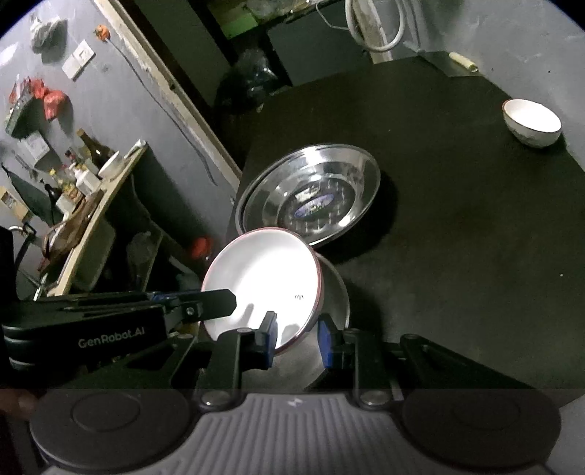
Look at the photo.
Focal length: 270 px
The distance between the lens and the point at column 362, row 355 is 8 centimetres.
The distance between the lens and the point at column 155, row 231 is 116 centimetres.
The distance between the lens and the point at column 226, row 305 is 17 centimetres.
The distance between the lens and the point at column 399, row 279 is 22 centimetres.
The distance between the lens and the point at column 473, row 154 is 26 centimetres.
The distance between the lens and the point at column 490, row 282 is 18 centimetres.
